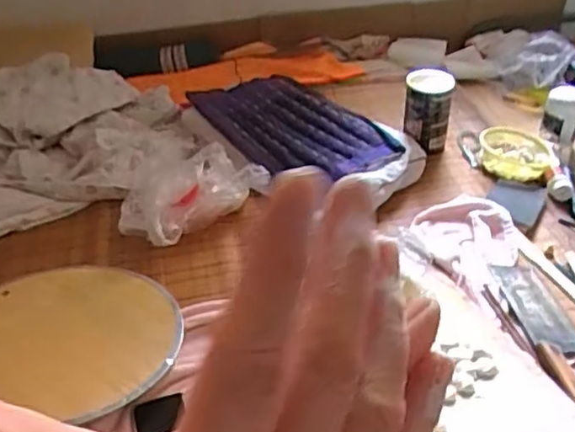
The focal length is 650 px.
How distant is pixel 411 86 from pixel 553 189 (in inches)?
15.00

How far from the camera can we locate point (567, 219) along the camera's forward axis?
131.4 cm

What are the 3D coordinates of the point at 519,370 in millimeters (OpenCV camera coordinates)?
(319, 213, 886)

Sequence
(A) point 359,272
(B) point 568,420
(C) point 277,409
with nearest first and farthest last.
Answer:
1. (C) point 277,409
2. (A) point 359,272
3. (B) point 568,420

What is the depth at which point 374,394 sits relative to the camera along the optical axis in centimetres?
16.7

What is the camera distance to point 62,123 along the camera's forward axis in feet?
5.10

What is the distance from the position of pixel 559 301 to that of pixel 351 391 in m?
1.02

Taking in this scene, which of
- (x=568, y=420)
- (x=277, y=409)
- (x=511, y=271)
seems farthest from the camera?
(x=511, y=271)

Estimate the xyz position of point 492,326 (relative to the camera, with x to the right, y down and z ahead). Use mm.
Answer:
(312, 168, 983)

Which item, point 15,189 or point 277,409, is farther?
point 15,189

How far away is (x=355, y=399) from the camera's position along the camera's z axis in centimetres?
16.3

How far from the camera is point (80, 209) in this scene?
1354 millimetres

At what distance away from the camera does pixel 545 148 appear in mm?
1487

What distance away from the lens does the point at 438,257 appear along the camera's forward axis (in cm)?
112.6

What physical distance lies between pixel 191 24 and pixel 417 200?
3.988 feet

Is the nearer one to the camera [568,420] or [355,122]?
[568,420]

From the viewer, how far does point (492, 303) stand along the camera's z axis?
1.04 metres

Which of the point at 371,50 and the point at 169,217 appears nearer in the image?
the point at 169,217

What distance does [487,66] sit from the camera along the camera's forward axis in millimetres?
2081

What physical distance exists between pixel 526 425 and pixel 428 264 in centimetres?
34.8

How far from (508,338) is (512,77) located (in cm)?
109.9

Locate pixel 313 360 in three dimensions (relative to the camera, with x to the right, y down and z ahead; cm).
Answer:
(0.6, 3.4, 15.5)

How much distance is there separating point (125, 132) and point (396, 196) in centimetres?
65.6
